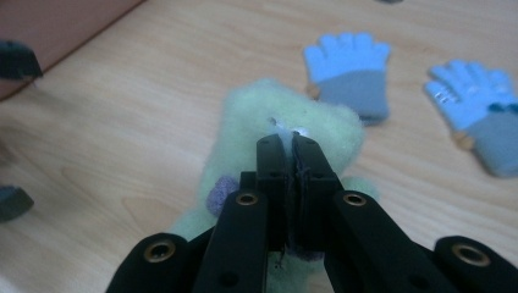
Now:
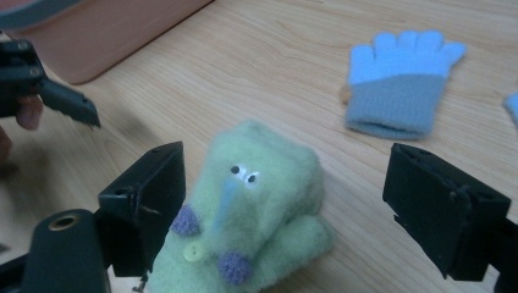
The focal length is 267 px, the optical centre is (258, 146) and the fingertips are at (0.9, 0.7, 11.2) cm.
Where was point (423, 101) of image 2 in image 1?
[377, 93]
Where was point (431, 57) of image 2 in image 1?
[369, 55]
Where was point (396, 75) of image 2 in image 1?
[349, 71]
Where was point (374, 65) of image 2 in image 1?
[328, 64]
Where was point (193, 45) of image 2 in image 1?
[139, 50]
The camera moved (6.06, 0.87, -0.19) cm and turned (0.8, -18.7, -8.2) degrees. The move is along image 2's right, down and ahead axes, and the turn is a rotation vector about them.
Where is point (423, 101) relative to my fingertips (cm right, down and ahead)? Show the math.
In image 1: (377, 93)
Lens distortion: small
Without the rotation = (377, 93) rotated by (-0.8, 18.7, 8.2) degrees = (512, 113)
Shift in x = 512 − 423 = 89 px
Pixels from centre = 512 − 258 = 254 px
Depth = (focal length × move right − pixels from centre × move ahead) / shift = (267 × 6.06 − 254 × (-0.19)) / 89 = (1618.02 − (-48.26)) / 89 = 1666.28 / 89 = 18.7 cm
Right of the camera = (x − centre x) × depth / focal length = (423 − 258) × 18.7 / 267 = 11.6 cm
Down from the camera = (y − centre y) × depth / focal length = (101 − 146) × 18.7 / 267 = -3.2 cm
Offset = (right, down, depth) − fingertips = (11.6, -3.2, 18.7) − (0.9, 0.7, 11.2) = (10.7, -3.9, 7.5) cm
Between the fingers? no
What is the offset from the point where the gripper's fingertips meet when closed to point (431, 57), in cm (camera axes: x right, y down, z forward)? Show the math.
In image 1: (369, 55)
Lens distortion: small
Without the rotation = (369, 55) rotated by (-0.8, 18.7, 8.2) degrees = (507, 66)
Shift in x = 507 − 431 = 76 px
Pixels from centre = 507 − 258 = 249 px
Depth = (focal length × move right − pixels from centre × move ahead) / shift = (267 × 6.06 − 249 × (-0.19)) / 76 = (1618.02 − (-47.31)) / 76 = 1665.33 / 76 = 21.9 cm
Right of the camera ≈ 14.4 cm
Down from the camera ≈ -7.4 cm
Offset = (right, down, depth) − fingertips = (14.4, -7.4, 21.9) − (0.9, 0.7, 11.2) = (13.5, -8.1, 10.7) cm
Between the fingers? no
